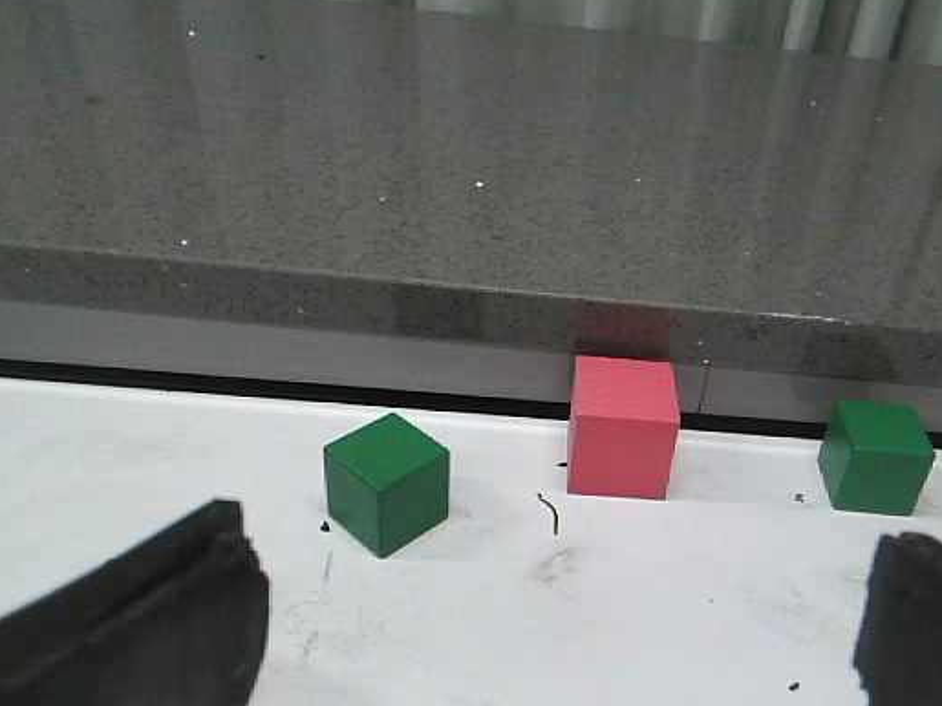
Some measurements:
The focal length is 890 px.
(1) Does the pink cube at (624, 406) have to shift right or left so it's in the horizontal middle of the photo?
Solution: Left
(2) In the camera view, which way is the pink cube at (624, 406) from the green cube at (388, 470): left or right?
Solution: Right
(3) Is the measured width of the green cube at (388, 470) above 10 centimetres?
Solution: No
